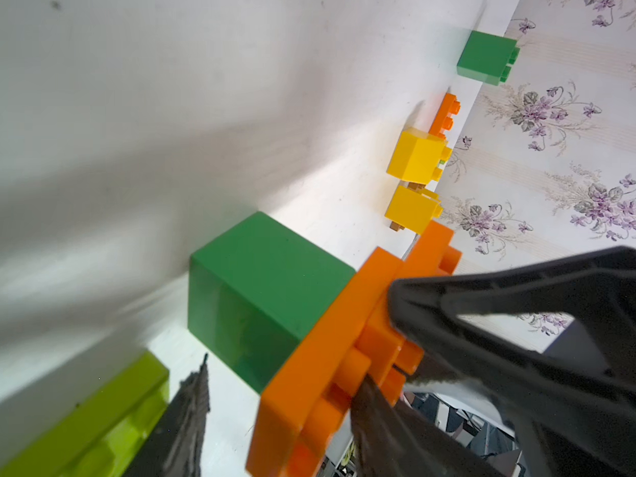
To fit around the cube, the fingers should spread 3.8 centimeters.
